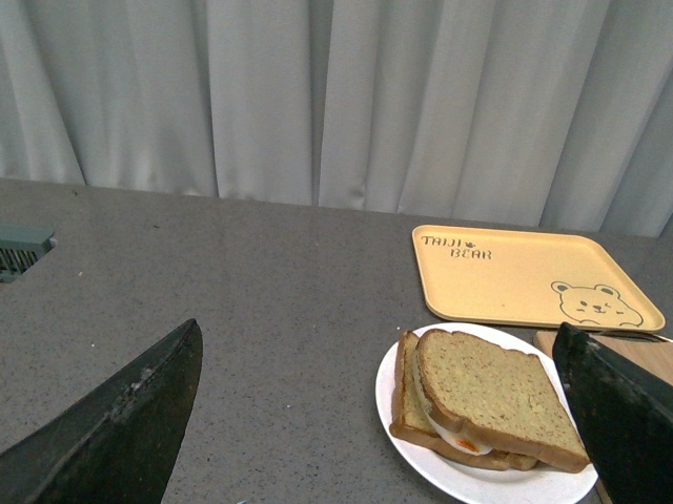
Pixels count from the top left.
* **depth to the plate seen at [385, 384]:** 393mm
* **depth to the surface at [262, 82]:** 645mm
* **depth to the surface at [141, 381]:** 74mm
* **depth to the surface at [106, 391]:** 72mm
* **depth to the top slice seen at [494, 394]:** 347mm
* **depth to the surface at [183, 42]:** 624mm
